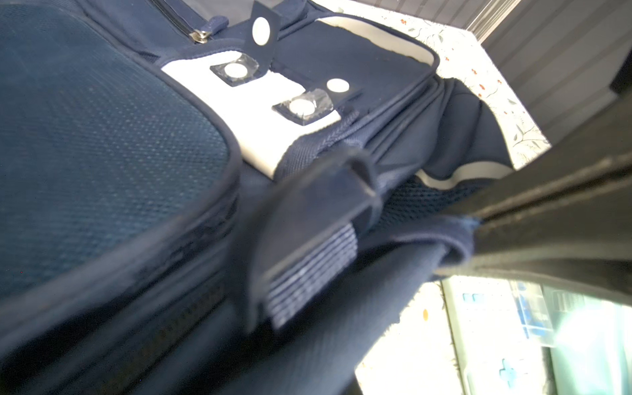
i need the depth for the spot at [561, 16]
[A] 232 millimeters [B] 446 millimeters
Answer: B
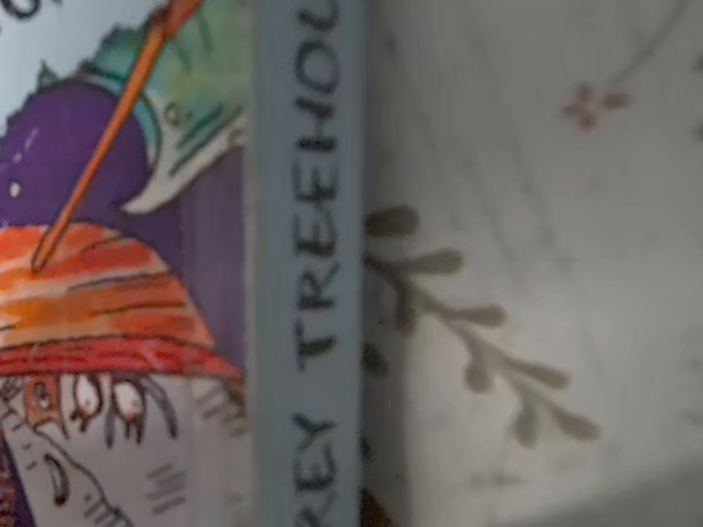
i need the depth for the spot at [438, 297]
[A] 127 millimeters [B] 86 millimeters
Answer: B
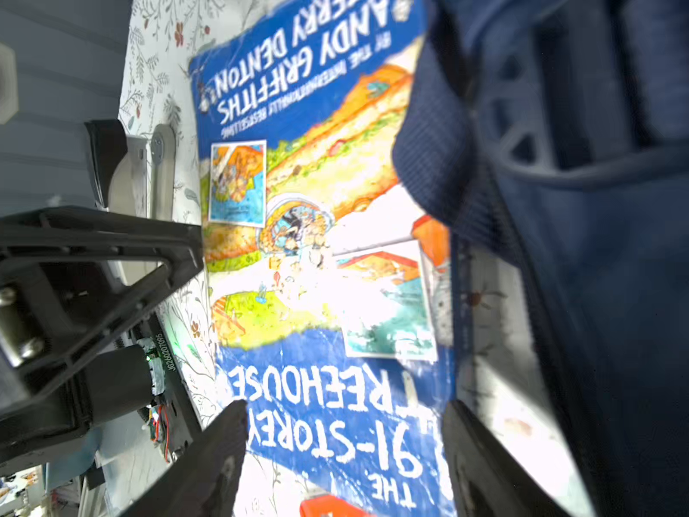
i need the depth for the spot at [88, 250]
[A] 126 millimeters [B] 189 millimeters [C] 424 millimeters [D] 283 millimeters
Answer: A
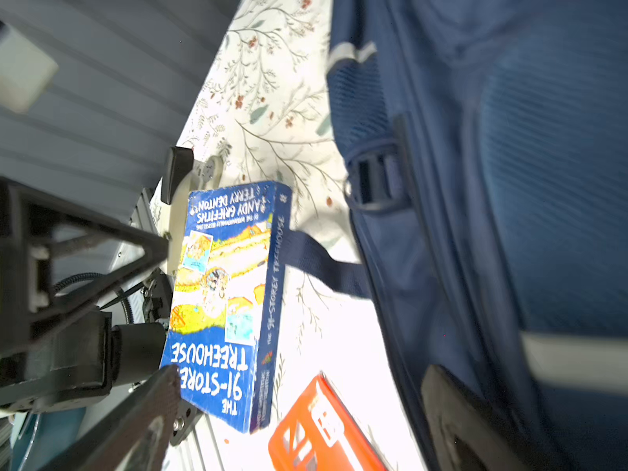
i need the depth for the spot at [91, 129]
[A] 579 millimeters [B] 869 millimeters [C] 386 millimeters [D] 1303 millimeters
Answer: C
